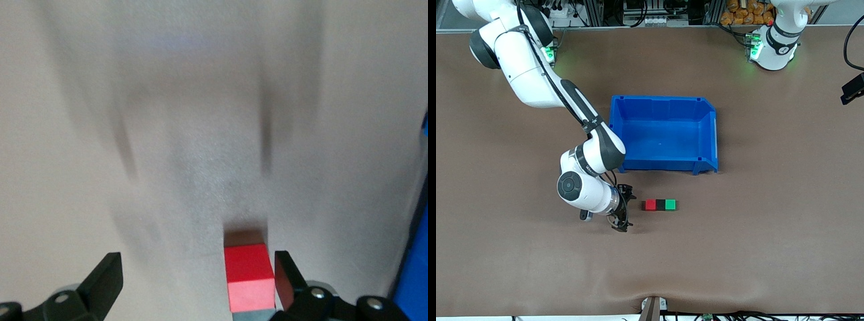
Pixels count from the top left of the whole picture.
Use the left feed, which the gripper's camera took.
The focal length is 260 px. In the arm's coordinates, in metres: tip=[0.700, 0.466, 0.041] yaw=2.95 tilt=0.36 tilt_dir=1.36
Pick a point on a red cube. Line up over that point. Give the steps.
Red cube: at (250, 286)
Going straight down, the gripper lands at: (201, 215)
Error right in the image ≈ 0.034 m
Error up in the image ≈ -0.034 m
Image right, in the arm's axes = (cos(yaw), sin(yaw)) = (cos(2.95), sin(2.95)) = (-0.982, 0.190)
Image up, in the arm's axes = (-sin(yaw), cos(yaw)) = (-0.190, -0.982)
Move = error right × image right + error up × image up = 0.034 × (-0.982, 0.190) + (-0.034) × (-0.190, -0.982) = (-0.027, 0.040) m
New position = tip + move = (0.700, 0.466) + (-0.027, 0.040) = (0.673, 0.506) m
Length of the move = √((-0.027)² + 0.040²) = 0.048 m
Lined up already (within 0.02 m)? 0.048 ≥ 0.02, so no
